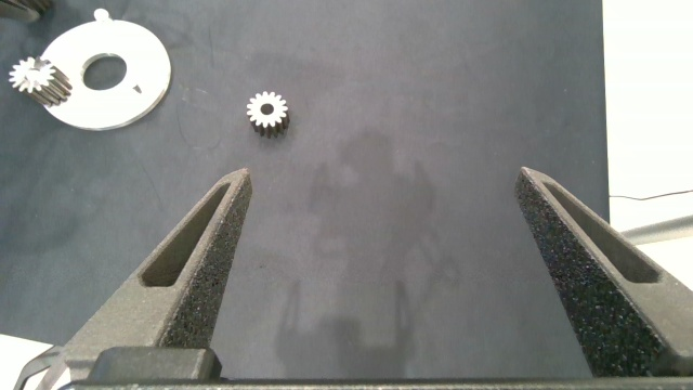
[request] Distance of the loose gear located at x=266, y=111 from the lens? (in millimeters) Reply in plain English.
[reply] Along the camera's viewing axis, the loose gear located at x=266, y=111 is 379 mm out.
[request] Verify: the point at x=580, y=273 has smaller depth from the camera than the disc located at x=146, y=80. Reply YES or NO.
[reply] YES
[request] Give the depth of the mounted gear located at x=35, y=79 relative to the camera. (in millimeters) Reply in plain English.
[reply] The photo places the mounted gear located at x=35, y=79 at a depth of 351 mm.
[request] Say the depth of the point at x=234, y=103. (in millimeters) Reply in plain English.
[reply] The distance from the camera to the point at x=234, y=103 is 397 mm.
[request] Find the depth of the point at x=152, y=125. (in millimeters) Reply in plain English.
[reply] From the look of it, the point at x=152, y=125 is 383 mm from the camera.
